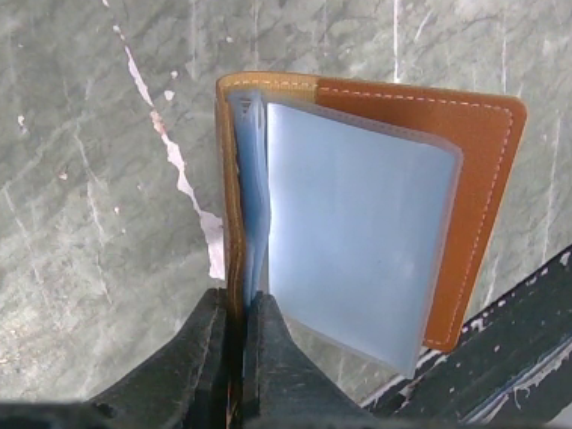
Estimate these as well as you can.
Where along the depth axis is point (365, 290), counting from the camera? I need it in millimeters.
About 181 millimeters.
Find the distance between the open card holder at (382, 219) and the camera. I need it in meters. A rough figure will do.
About 0.17 meters.
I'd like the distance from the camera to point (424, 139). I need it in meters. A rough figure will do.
About 0.16 meters.
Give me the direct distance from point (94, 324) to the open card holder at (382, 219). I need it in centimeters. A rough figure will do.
About 14 centimeters.
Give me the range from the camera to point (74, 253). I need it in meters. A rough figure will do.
About 0.24 meters.
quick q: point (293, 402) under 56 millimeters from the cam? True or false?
False.
